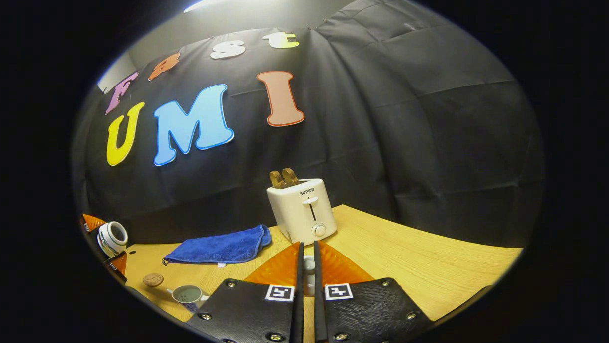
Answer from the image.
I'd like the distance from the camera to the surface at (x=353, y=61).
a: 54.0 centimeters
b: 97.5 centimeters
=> a
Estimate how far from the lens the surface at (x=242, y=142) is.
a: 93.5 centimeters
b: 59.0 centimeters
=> b
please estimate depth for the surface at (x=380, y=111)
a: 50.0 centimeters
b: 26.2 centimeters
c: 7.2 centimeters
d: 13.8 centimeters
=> a
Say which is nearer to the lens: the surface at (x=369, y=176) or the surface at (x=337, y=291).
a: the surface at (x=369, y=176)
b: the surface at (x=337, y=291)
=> b
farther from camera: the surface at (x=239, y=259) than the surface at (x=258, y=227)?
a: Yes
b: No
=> b
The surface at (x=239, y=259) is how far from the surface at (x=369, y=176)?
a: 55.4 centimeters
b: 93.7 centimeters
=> a
